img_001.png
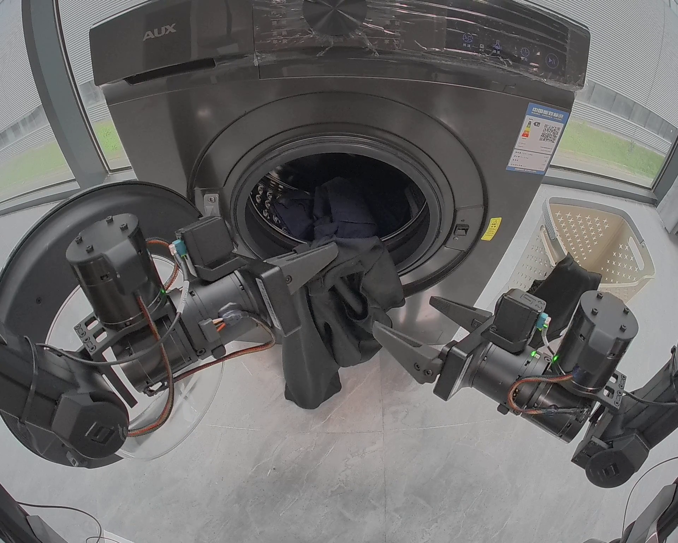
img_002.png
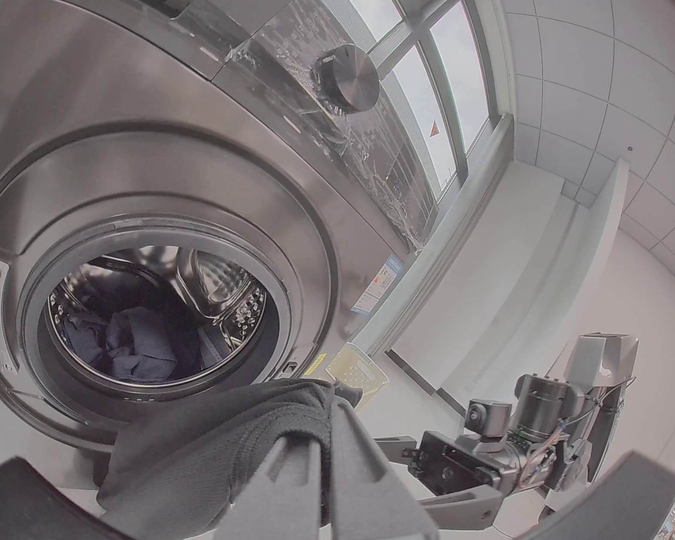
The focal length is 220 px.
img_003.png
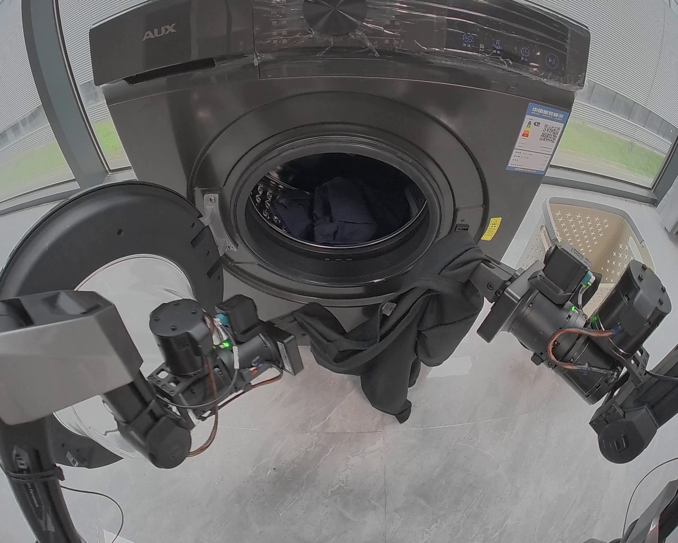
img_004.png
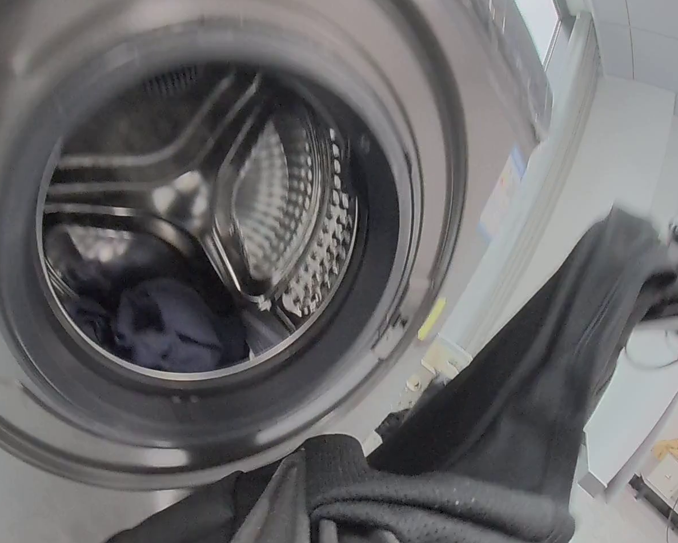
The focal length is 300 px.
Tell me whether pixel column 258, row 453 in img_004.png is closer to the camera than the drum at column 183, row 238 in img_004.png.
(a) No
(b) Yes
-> (b)
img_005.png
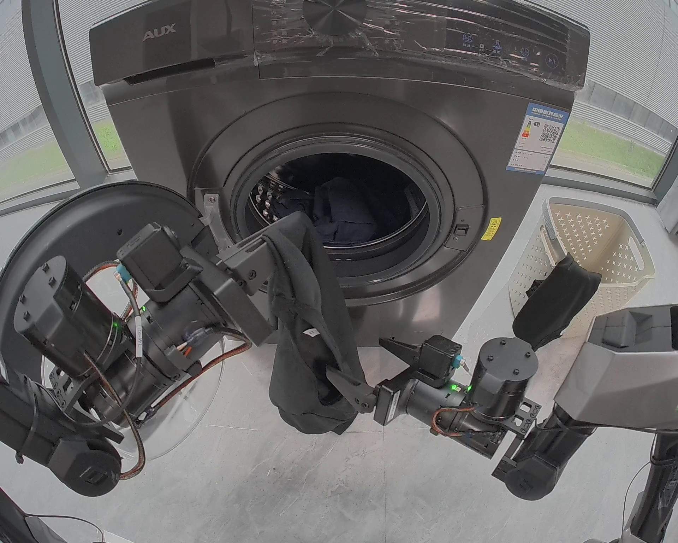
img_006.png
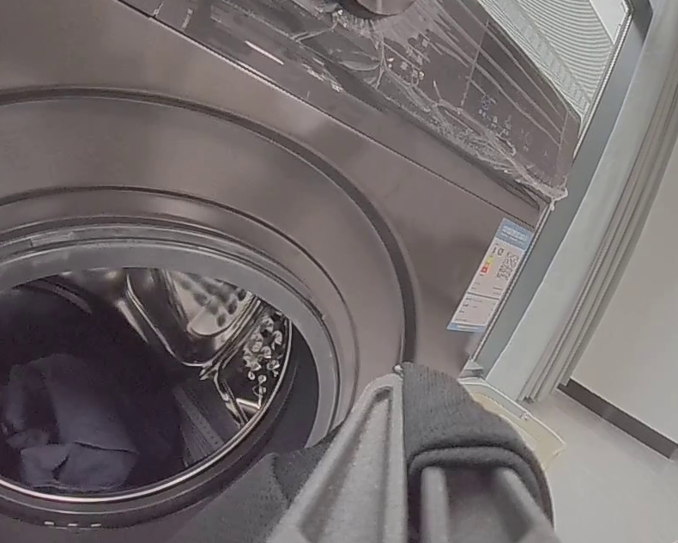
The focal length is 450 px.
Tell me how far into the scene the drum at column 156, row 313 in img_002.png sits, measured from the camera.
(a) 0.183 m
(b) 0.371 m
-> (b)
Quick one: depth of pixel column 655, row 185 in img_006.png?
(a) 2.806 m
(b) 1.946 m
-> (b)
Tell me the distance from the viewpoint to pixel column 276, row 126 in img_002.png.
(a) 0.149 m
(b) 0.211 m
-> (a)
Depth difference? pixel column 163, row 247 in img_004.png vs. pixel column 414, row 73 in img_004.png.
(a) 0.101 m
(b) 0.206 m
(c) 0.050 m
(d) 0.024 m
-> (b)
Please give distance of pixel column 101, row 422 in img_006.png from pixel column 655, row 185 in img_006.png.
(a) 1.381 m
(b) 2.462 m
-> (b)
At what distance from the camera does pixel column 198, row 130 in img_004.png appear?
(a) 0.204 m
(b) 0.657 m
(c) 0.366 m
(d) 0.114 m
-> (c)
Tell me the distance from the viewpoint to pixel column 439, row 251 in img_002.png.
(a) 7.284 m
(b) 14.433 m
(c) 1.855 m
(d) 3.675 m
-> (c)
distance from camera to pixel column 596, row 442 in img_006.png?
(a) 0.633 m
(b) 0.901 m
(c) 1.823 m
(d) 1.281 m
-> (c)
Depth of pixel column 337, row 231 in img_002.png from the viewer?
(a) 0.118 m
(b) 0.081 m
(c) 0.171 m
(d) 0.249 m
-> (d)
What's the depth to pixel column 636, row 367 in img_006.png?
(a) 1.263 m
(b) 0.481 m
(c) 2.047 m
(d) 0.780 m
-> (c)
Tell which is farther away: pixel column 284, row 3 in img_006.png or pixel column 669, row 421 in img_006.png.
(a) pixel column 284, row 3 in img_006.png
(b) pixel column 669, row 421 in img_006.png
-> (b)
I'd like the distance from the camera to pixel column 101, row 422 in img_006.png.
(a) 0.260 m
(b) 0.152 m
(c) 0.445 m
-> (c)
